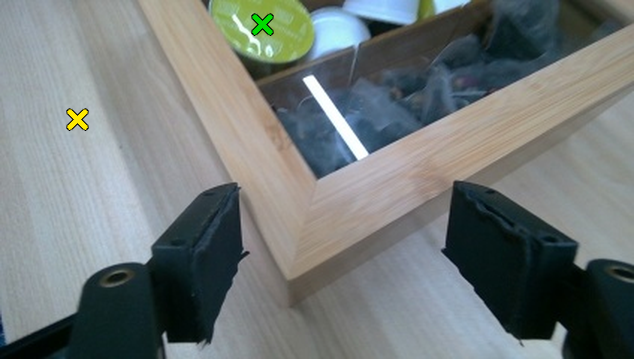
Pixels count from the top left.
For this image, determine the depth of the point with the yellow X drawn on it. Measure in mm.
210 mm.
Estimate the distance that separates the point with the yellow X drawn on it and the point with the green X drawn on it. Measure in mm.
143 mm.
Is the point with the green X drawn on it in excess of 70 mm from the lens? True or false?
True.
